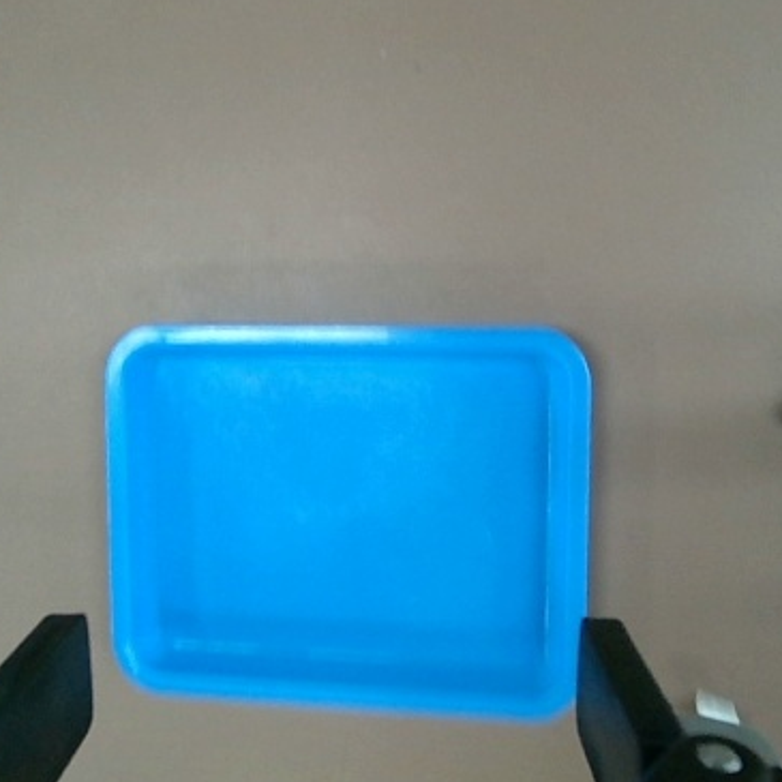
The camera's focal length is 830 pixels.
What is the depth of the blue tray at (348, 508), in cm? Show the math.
Physical size: about 33.2 cm
Edges: (109, 520), (585, 523)
Size in pixels = sqrt((585 - 109)^2 + (523 - 520)^2) = 476 px
Depth = focal length * physical size / size in pixels = 830 * 33.2 / 476 = 57.9 cm
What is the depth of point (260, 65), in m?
0.584
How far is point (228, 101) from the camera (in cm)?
58.9
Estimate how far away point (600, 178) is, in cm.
55.7
